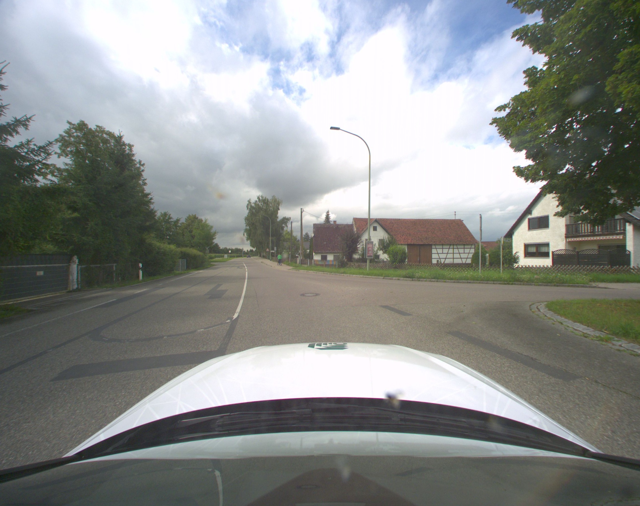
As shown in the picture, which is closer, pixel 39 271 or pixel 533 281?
pixel 39 271

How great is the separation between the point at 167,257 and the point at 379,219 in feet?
112

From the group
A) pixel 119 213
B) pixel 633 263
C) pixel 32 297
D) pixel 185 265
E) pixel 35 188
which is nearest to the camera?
pixel 35 188

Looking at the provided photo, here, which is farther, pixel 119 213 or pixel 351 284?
pixel 119 213

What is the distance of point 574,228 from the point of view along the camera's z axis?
69.2 feet

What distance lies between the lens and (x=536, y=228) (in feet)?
80.8

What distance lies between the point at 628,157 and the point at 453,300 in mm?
4738

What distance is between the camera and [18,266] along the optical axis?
9.32 metres

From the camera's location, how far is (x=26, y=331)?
5208 mm

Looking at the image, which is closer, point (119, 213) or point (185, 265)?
point (119, 213)

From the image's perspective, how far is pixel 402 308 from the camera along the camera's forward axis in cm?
666

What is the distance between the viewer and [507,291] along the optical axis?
9.15 metres

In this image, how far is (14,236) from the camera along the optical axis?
312 inches

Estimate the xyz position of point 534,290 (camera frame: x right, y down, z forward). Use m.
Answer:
(8.44, 1.54, 9.63)

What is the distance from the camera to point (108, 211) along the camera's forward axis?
1339 cm

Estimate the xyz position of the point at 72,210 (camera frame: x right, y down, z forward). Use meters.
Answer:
(-12.98, -2.08, 12.36)

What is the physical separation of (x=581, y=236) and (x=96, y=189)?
35.7 m

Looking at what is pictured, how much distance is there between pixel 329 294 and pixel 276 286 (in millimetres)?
3623

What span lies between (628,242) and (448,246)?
23.2 meters

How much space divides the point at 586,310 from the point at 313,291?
7741mm

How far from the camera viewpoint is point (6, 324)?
5858 mm

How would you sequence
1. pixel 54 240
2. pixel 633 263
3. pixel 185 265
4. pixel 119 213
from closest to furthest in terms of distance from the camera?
pixel 54 240 → pixel 119 213 → pixel 633 263 → pixel 185 265

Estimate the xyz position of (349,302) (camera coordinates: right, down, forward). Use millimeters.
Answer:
(766, 1568, 7520)
